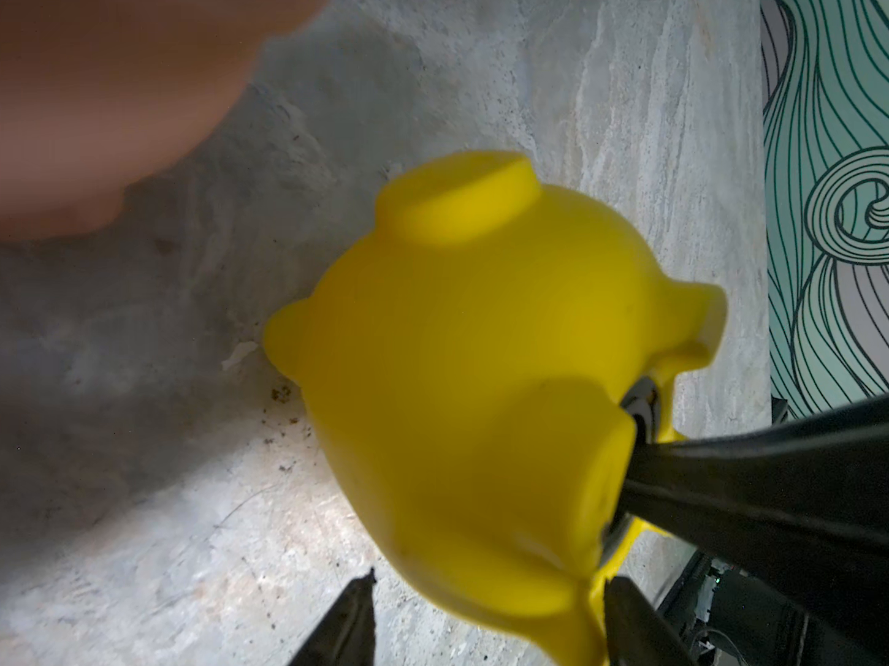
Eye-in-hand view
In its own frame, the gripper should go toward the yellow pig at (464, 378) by four millimetres to the left and forty-seven millimetres up.
